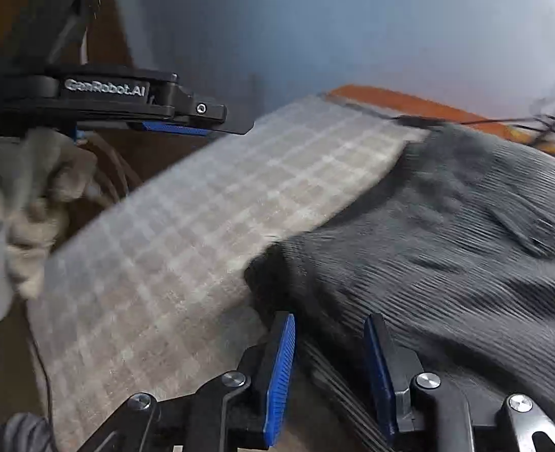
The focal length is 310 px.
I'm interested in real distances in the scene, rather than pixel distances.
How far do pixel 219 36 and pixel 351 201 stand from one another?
79.4 cm

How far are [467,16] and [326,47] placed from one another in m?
0.30

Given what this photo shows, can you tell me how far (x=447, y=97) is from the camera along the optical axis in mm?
414

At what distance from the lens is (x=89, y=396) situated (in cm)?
17.6

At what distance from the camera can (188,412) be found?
0.07 meters

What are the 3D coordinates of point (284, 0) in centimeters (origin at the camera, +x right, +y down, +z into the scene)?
(-0.5, -48.1, 54.9)

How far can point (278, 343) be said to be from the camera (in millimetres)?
93

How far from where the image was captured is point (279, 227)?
0.26 metres

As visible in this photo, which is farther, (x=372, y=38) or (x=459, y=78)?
(x=372, y=38)

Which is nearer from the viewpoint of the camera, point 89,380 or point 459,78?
point 89,380

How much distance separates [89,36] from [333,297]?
1512mm

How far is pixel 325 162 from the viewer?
327mm

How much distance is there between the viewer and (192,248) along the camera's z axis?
0.27m

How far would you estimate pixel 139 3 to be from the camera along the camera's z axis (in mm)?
1044

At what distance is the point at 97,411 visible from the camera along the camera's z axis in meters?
0.17

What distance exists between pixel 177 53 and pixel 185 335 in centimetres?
118.1

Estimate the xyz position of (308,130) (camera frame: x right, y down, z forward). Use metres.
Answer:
(0.038, -0.124, 0.393)

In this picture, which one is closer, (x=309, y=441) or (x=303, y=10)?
(x=309, y=441)

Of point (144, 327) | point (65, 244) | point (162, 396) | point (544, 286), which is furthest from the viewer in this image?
point (65, 244)

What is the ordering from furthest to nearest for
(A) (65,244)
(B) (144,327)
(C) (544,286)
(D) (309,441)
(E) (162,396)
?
(A) (65,244)
(B) (144,327)
(E) (162,396)
(D) (309,441)
(C) (544,286)

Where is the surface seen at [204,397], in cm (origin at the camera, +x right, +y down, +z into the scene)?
(-2.0, 4.2, 7.0)

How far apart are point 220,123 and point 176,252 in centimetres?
14.3

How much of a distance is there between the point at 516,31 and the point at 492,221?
32.0 cm
